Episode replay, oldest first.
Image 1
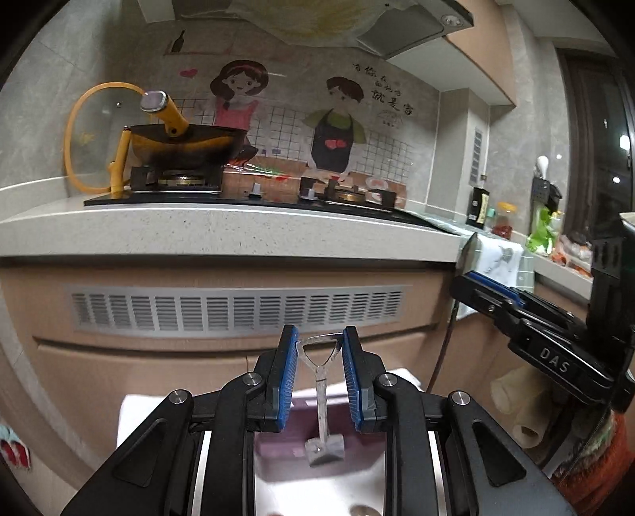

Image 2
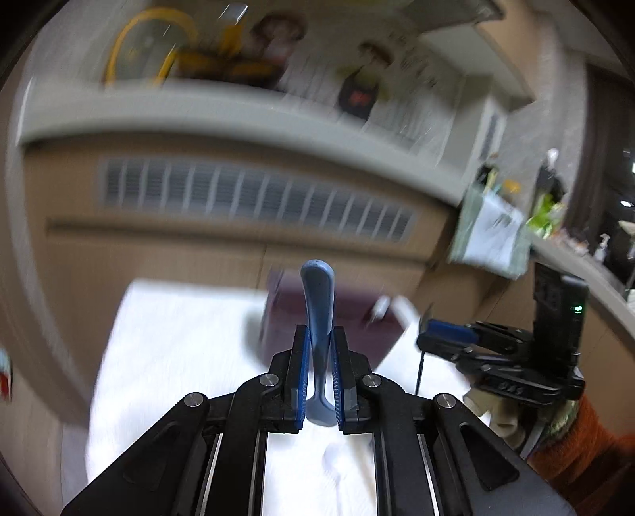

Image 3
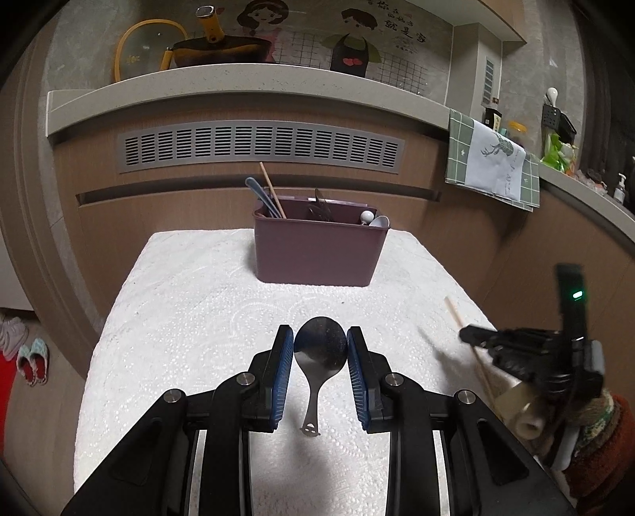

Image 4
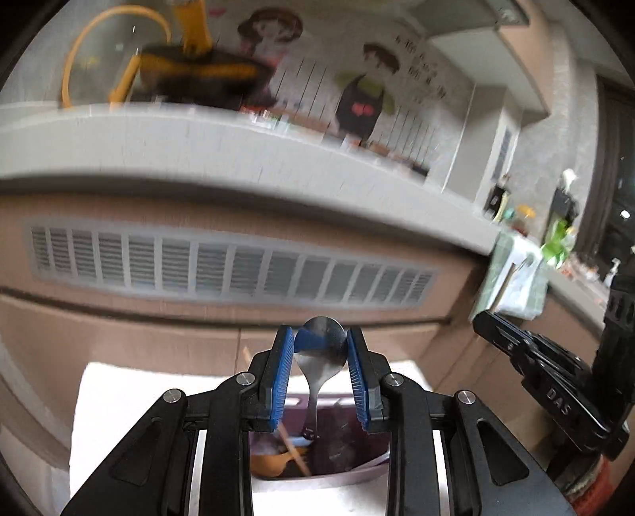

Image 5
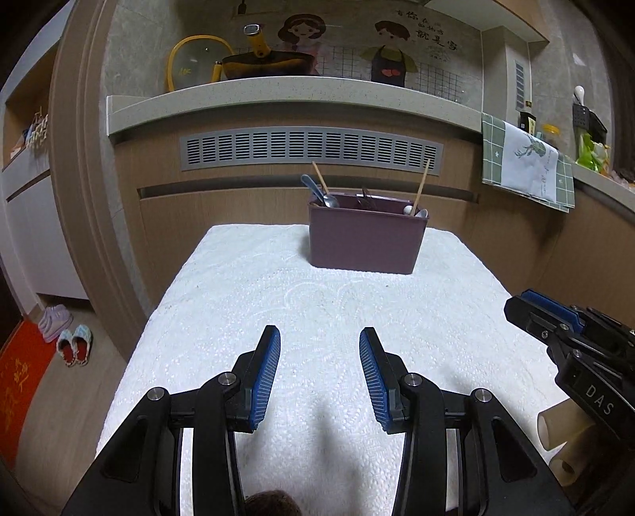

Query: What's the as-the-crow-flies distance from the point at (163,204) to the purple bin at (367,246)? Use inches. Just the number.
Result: 19.0
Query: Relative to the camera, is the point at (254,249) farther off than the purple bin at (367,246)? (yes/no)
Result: Yes
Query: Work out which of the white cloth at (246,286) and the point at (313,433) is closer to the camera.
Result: point at (313,433)
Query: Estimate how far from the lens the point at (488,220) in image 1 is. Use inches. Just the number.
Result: 35.9
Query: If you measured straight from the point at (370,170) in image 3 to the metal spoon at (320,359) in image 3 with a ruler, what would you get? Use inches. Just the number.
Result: 18.1
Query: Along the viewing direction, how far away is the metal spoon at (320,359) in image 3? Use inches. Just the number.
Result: 4.5
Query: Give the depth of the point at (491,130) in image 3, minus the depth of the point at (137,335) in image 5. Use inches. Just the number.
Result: -3.9
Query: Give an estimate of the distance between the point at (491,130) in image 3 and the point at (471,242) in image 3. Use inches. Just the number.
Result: 14.6
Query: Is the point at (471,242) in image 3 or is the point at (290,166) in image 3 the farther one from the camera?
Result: point at (471,242) in image 3
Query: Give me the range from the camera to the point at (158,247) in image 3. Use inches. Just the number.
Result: 15.3
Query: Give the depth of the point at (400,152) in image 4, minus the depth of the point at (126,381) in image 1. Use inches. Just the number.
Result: 21.8
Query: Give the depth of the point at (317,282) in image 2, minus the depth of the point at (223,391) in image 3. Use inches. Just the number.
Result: 0.9
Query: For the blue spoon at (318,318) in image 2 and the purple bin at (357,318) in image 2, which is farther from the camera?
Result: purple bin
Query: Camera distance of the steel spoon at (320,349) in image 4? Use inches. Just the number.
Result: 4.6
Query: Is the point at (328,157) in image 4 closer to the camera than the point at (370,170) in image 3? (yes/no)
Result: Yes
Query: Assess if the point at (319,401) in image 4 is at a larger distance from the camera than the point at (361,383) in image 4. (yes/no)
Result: Yes
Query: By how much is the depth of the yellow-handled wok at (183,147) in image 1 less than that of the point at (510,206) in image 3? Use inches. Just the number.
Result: 10.8
